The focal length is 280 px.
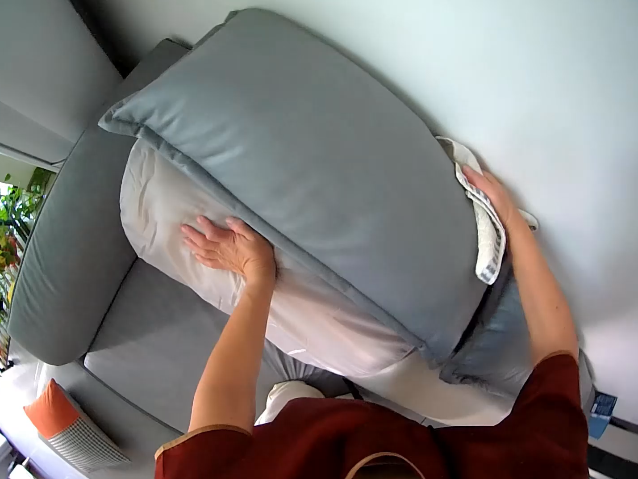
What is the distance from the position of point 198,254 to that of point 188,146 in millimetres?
219

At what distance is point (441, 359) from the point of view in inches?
14.65

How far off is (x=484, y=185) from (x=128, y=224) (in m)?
0.603

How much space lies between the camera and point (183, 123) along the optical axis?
0.824 ft

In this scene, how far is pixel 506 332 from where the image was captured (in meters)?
0.388

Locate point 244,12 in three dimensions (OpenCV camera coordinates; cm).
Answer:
(-10.4, -32.6, 28.5)

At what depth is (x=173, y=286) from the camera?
26.90 inches

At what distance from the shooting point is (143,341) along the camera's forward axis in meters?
0.683

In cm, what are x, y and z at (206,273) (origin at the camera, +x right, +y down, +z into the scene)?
(-19.9, 6.2, 46.1)

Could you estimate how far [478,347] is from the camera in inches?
15.55

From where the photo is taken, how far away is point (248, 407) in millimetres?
269

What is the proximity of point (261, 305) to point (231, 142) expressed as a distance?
22.9 centimetres

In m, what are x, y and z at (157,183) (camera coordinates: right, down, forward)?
(-0.258, -0.087, 0.379)

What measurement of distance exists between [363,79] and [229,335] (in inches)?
14.04

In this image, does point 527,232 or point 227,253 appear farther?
point 227,253

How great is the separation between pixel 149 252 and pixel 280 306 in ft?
0.922

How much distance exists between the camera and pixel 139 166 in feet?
1.215

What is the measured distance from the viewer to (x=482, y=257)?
0.296 metres

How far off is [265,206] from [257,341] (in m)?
0.179
